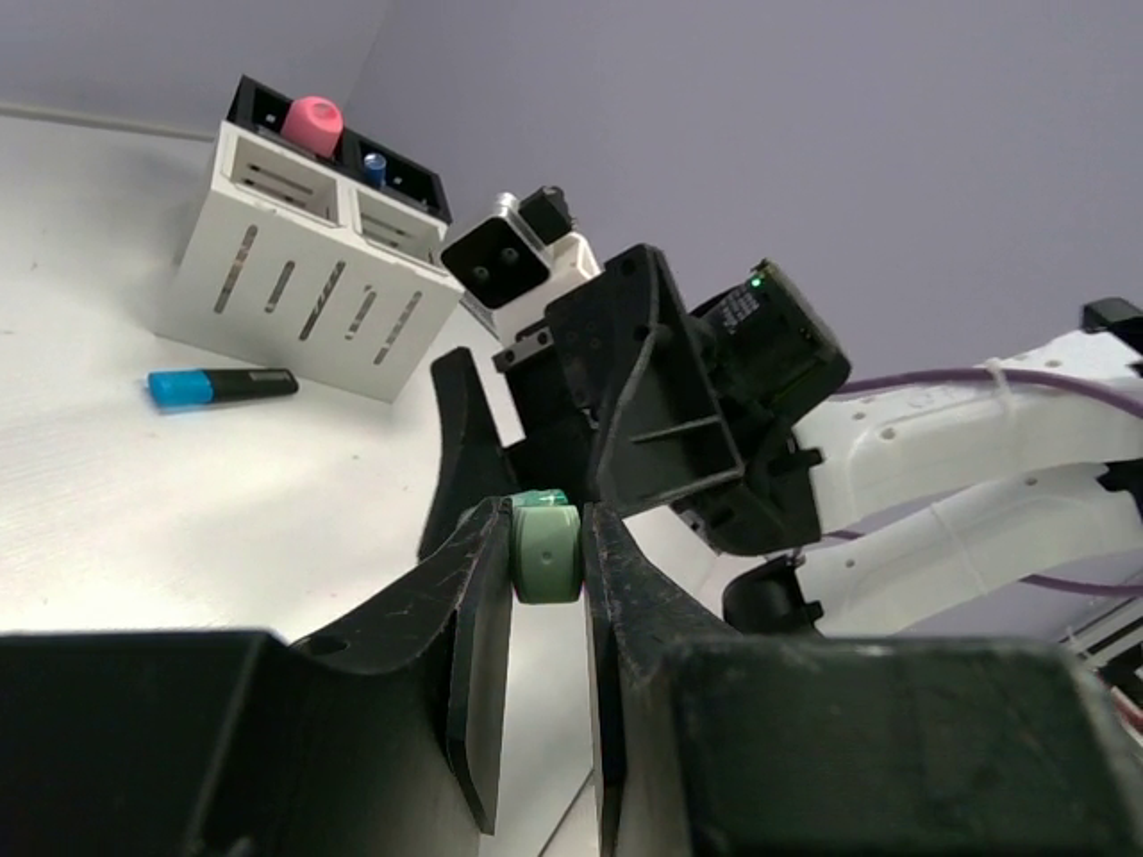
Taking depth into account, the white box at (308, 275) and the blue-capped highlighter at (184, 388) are 0.114 m apart.
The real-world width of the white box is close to 0.185 m.
